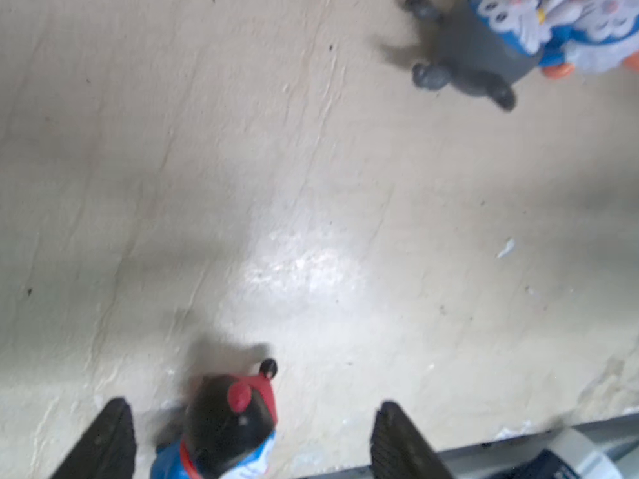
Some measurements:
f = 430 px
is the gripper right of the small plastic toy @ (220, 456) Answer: Yes.
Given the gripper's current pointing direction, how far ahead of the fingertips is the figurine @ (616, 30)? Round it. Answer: About 8cm.
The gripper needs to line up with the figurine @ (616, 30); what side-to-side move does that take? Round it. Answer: Right by 11cm.
